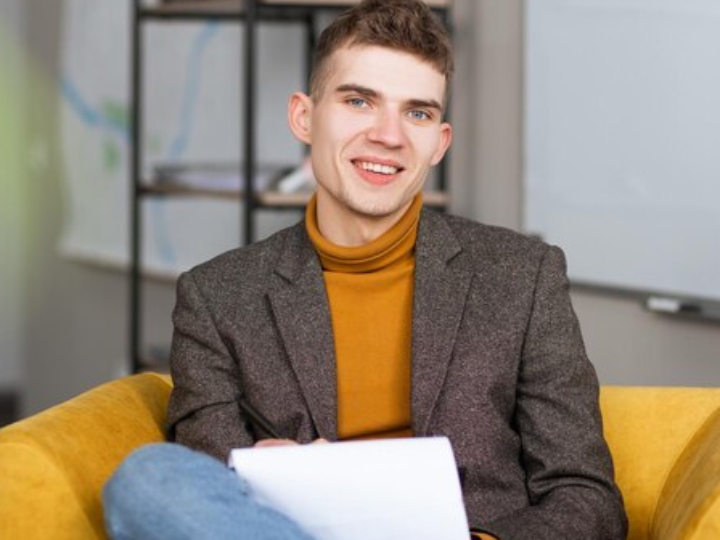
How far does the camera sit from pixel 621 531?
80.2 inches

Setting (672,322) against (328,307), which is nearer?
(328,307)

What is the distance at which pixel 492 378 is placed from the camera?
6.91ft

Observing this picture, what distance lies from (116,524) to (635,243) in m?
1.63

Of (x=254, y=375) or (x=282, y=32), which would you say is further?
(x=282, y=32)

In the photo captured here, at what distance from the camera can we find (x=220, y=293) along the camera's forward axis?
7.25ft

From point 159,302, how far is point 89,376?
75 centimetres

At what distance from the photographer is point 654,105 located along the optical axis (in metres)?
3.09

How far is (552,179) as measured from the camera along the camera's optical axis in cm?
340

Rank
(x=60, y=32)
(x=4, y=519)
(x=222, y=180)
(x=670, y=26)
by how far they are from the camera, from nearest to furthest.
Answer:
(x=4, y=519) < (x=670, y=26) < (x=222, y=180) < (x=60, y=32)

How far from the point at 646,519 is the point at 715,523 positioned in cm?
43

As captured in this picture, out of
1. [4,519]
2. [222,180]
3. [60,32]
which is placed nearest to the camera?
[4,519]

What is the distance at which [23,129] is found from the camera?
22.1 ft

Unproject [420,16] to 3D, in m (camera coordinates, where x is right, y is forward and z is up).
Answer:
(0.08, 2.16, 0.33)

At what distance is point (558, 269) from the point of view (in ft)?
7.11

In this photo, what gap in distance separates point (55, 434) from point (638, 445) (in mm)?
762

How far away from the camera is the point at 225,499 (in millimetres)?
1733

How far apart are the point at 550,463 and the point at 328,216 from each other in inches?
18.2

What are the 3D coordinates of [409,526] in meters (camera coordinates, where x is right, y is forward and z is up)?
(0.05, 1.78, -0.28)

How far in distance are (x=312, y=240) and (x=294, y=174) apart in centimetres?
159

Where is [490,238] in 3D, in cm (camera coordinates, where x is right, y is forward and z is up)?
(18, 223, 4)

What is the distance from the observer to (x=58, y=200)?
6074mm

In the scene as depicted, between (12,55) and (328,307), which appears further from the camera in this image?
(12,55)
